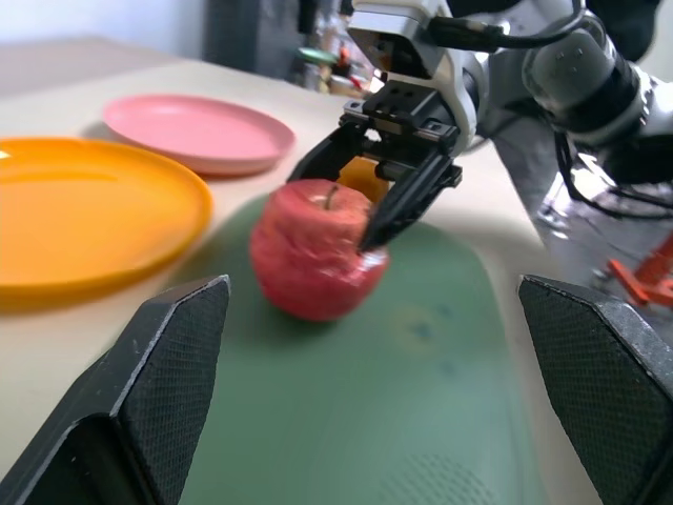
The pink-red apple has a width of 77 mm.
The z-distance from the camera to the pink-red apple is 220 mm.
